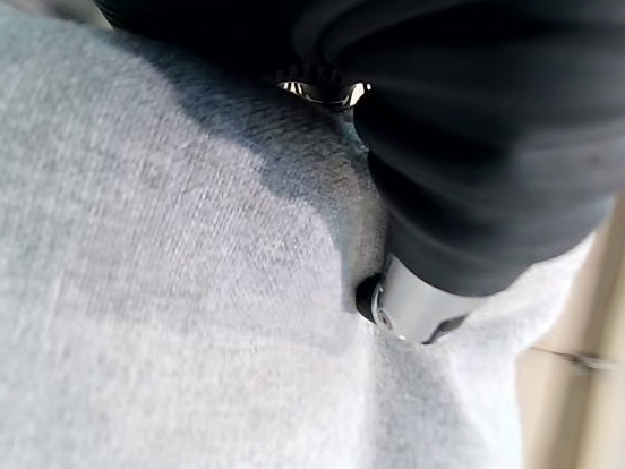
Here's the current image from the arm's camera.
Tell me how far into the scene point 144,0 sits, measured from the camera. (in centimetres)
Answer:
The camera is 9.0 cm from point 144,0.
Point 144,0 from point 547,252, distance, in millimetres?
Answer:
The distance is about 109 mm.
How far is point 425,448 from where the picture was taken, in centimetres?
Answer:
I'd estimate 10.4 cm.
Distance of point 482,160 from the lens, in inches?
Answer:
2.2 in.
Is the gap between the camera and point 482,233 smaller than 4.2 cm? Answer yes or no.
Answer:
No.
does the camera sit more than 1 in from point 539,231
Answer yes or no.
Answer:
Yes.
